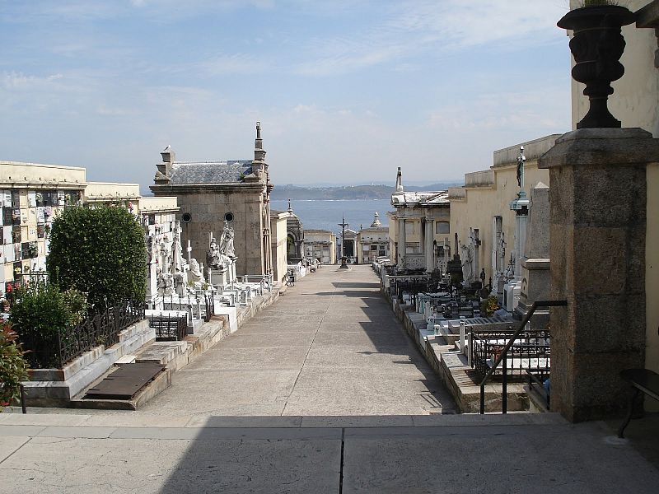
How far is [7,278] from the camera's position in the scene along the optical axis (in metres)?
16.4

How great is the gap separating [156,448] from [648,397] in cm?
402

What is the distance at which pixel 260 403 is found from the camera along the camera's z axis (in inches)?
411

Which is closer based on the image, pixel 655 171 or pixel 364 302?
pixel 655 171

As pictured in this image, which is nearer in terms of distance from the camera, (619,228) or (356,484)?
(356,484)

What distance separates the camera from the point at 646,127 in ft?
20.0

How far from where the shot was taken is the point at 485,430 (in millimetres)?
5656

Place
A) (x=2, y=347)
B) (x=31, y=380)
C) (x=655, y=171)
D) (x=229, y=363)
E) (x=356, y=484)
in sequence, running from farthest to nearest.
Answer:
1. (x=229, y=363)
2. (x=31, y=380)
3. (x=2, y=347)
4. (x=655, y=171)
5. (x=356, y=484)

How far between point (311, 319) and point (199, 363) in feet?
26.3

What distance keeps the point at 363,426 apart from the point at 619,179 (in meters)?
2.88

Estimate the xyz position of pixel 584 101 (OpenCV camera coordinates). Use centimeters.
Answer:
(303, -173, 838)

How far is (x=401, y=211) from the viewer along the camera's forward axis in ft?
117

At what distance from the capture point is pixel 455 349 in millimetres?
13766

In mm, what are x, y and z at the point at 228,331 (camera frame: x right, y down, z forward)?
(-2853, 2387, 19922)

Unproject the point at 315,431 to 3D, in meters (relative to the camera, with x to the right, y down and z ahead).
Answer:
(-0.12, 1.51, 5.75)

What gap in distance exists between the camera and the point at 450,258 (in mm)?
34625

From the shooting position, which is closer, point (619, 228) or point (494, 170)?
point (619, 228)

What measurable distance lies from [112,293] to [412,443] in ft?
30.6

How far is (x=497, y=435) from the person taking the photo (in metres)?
5.51

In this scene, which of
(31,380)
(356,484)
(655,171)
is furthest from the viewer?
(31,380)

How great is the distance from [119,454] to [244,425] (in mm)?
1094

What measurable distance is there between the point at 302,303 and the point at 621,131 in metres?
23.7

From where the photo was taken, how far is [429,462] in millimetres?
5023
